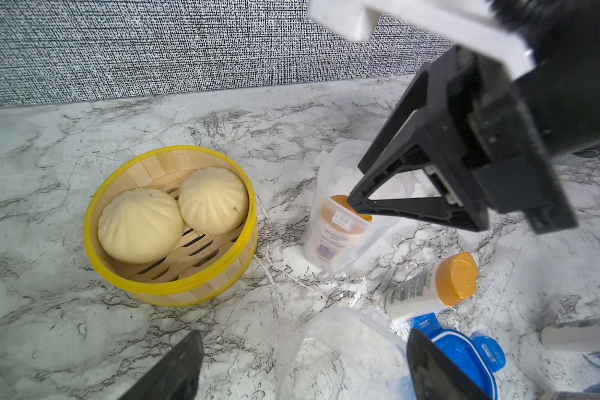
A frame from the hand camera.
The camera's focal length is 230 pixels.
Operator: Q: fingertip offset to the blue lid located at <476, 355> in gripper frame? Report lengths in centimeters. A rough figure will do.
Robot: right: 19 centimeters, down: 16 centimeters, forward: 9 centimeters
